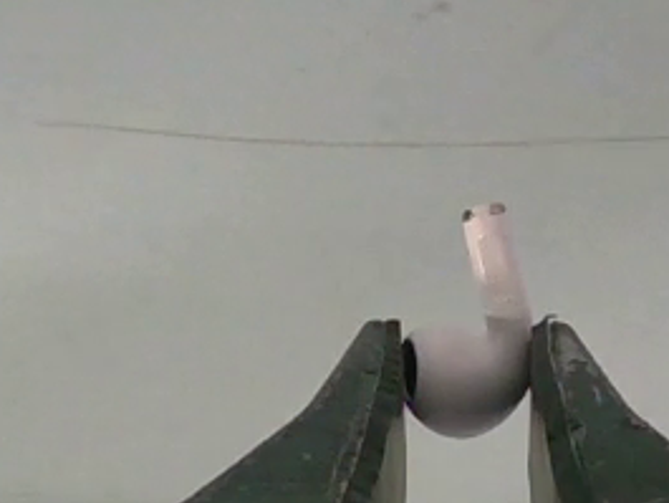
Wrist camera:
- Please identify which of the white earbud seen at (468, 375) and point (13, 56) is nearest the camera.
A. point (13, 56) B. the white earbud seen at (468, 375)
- B.
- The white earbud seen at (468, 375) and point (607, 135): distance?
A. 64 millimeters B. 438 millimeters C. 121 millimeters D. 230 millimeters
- C.
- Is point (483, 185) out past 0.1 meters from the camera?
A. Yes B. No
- A.
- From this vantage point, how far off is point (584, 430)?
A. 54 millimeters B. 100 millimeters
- B.
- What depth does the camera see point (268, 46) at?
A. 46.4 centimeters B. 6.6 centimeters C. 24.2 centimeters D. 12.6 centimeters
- C.
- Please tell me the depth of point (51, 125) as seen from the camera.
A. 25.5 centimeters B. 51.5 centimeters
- A.
